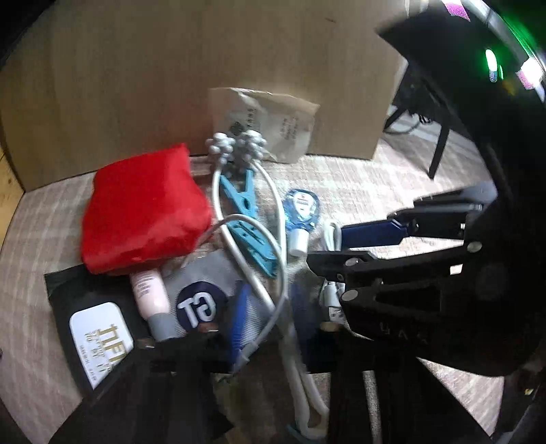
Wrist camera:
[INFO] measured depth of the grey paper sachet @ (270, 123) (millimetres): 178
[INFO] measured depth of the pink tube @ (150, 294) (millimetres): 108
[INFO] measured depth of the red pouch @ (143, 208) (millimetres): 116
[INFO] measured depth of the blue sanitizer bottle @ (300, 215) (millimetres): 157
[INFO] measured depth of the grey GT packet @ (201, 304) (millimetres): 123
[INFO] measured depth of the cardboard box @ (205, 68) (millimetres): 140
